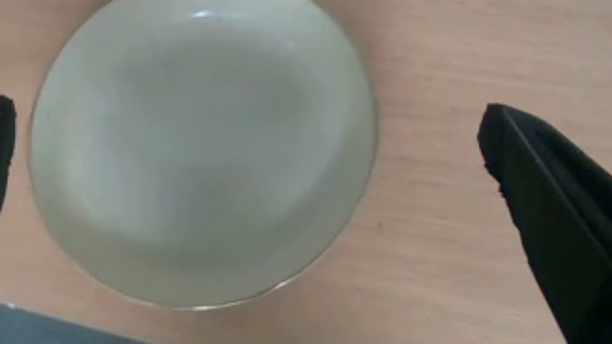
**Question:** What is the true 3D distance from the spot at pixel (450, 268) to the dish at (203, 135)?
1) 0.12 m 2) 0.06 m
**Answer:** 1)

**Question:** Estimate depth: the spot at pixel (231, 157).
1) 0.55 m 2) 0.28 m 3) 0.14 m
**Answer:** 2)

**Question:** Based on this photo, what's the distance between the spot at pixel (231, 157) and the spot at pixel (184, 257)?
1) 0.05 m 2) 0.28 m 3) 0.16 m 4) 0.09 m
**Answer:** 1)

